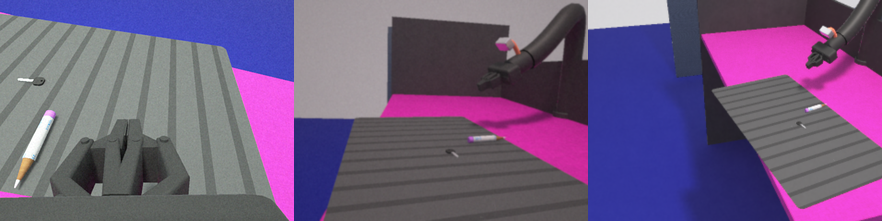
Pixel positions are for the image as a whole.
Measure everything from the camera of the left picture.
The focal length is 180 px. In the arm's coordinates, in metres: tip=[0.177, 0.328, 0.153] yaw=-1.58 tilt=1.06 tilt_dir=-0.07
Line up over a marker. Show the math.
Marker: at (36, 144)
Spot straight below the gripper: (125, 183)
Error right in the picture ≈ -0.115 m
Error up in the picture ≈ 0.040 m
Picture right, in the arm's axes = (cos(yaw), sin(yaw)) = (cos(-1.58), sin(-1.58)) = (-0.009, -1.000)
Picture up, in the arm's axes = (-sin(yaw), cos(yaw)) = (1.000, -0.009)
Move = error right × picture right + error up × picture up = -0.115 × (-0.009, -1.000) + 0.040 × (1.000, -0.009) = (0.041, 0.115) m
Goal = tip + move = (0.177, 0.328) + (0.041, 0.115) = (0.218, 0.443) m
Distance to move = √(0.041² + 0.115²) = 0.122 m
Lined up before moving (within 0.02 m)? 0.122 ≥ 0.02, so no
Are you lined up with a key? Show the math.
Key: at (34, 81)
Spot straight below the gripper: (125, 183)
Error right in the picture ≈ -0.163 m
Error up in the picture ≈ 0.161 m
Picture right, in the arm's axes = (cos(yaw), sin(yaw)) = (cos(-1.58), sin(-1.58)) = (-0.009, -1.000)
Picture up, in the arm's axes = (-sin(yaw), cos(yaw)) = (1.000, -0.009)
Move = error right × picture right + error up × picture up = -0.163 × (-0.009, -1.000) + 0.161 × (1.000, -0.009) = (0.162, 0.162) m
Goal = tip + move = (0.177, 0.328) + (0.162, 0.162) = (0.339, 0.490) m
Distance to move = √(0.162² + 0.162²) = 0.229 m
Lined up (within 0.02 m)? 0.229 ≥ 0.02, so no
